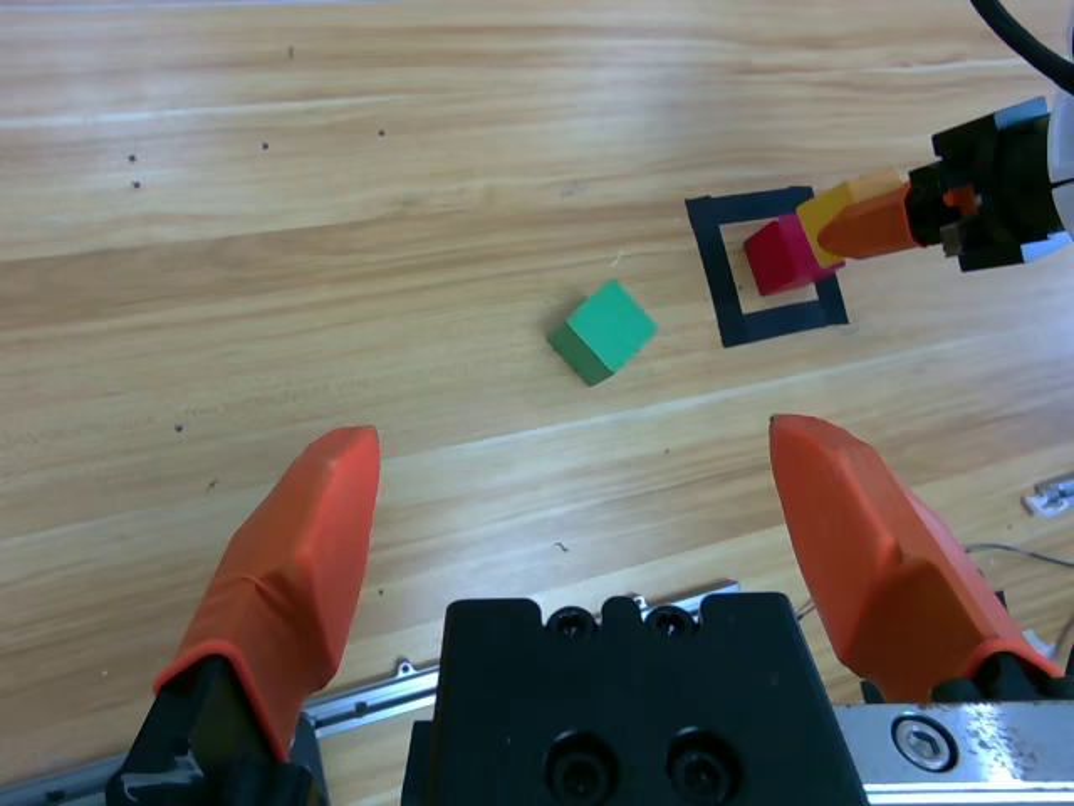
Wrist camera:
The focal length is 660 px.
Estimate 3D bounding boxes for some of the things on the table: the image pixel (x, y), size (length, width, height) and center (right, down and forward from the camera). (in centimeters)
green cube: [609, 328]; [4.6, 3.9, 4.0]; [3.5, -3.8, 38.8] cm
red cube: [781, 257]; [4.9, 2.7, 4.4]; [15.8, -9.1, 42.6] cm

